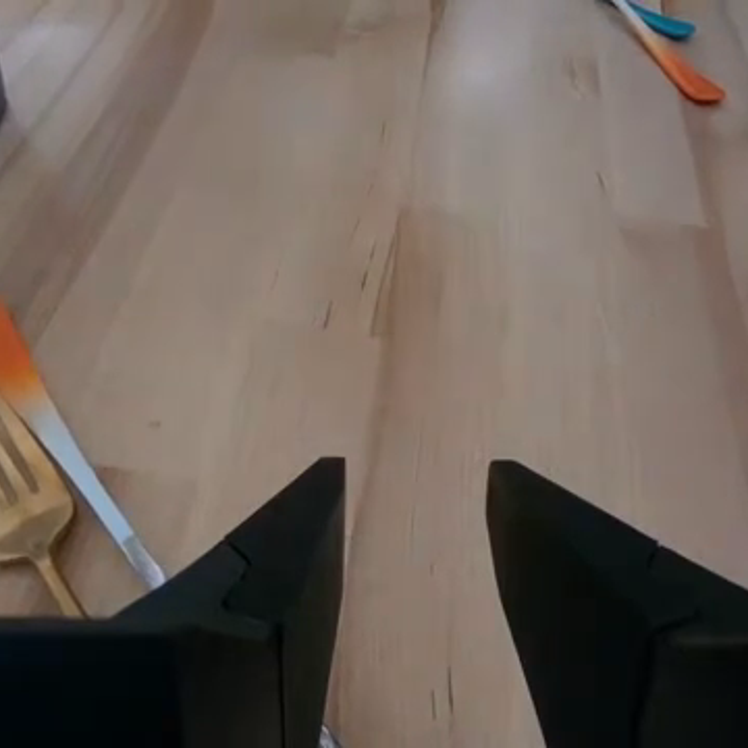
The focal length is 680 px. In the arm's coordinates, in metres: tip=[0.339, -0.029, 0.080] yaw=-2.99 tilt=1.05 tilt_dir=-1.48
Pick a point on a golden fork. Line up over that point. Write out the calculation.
Golden fork: at (13, 526)
Where the gripper would land: (370, 661)
Error right in the image: about -0.099 m
Error up in the image: about 0.031 m
Image right, in the arm's axes = (cos(yaw), sin(yaw)) = (cos(-2.99), sin(-2.99)) = (-0.989, -0.151)
Image up, in the arm's axes = (-sin(yaw), cos(yaw)) = (0.151, -0.989)
Move = error right * image right + error up * image up = -0.099 * (-0.989, -0.151) + 0.031 * (0.151, -0.989) = (0.103, -0.016) m
New position = tip + move = (0.339, -0.029) + (0.103, -0.016) = (0.442, -0.045) m
Distance to move = sqrt(0.103^2 + (-0.016)^2) = 0.104 m
Lined up before moving (within 0.02 m)? 0.104 >= 0.02, so no
